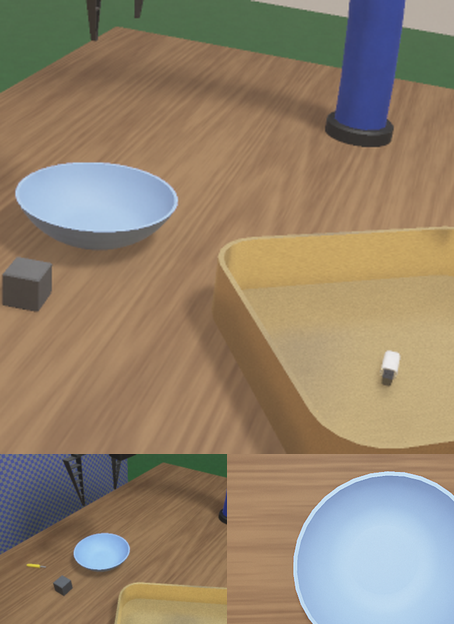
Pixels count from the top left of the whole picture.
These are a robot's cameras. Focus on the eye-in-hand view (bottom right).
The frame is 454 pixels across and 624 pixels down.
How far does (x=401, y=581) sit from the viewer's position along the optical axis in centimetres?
30.2

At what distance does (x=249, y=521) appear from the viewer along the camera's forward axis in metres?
0.301

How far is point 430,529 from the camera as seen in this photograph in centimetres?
29.0

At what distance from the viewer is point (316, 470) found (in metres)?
0.295
